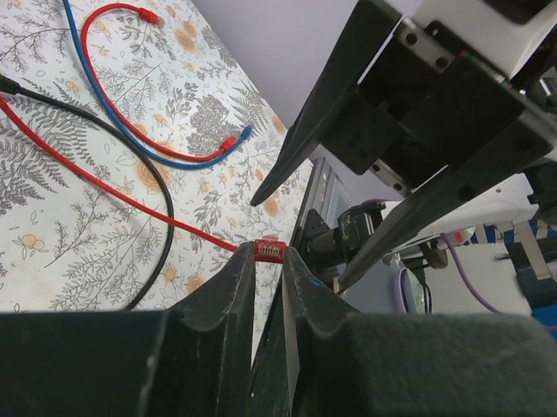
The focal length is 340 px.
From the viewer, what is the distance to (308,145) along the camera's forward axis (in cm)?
19.0

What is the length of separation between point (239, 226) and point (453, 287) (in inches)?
98.42

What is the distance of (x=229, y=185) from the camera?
0.502m

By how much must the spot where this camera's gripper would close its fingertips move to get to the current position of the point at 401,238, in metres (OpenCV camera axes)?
(0.071, -0.004, 0.032)

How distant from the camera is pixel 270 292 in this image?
19.08 inches

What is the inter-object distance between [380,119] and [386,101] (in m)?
0.011

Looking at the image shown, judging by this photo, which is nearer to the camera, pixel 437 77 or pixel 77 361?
pixel 77 361

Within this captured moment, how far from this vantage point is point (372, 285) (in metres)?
0.766

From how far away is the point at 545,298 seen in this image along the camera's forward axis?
2.221 meters

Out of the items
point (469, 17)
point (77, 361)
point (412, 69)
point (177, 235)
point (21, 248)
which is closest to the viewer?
point (77, 361)

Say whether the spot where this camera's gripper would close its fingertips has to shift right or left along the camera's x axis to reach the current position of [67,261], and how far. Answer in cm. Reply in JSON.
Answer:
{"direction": "left", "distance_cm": 17.3}

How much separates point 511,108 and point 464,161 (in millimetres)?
31

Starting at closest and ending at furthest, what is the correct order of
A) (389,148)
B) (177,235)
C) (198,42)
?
(389,148) < (177,235) < (198,42)

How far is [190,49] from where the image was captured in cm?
55.5

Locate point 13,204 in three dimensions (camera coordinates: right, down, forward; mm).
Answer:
(-210, -6, 273)

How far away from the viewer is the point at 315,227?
643 mm

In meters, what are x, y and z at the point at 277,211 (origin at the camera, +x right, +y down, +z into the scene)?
(0.009, 0.000, 0.579)

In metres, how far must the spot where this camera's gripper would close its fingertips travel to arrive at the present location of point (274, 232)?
0.398

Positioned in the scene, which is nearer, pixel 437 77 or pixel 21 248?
pixel 437 77

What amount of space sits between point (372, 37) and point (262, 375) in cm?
38.3

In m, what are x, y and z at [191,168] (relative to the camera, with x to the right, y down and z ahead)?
(-0.105, -0.056, 0.449)

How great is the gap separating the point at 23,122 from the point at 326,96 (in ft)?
0.923

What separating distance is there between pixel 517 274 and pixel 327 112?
2.851 m

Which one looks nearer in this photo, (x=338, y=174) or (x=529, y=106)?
(x=529, y=106)

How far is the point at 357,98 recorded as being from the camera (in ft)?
0.665

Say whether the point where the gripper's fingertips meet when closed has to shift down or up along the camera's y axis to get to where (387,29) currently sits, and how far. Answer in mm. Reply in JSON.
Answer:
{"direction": "up", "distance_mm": 105}

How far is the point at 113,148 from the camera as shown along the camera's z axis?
0.368m
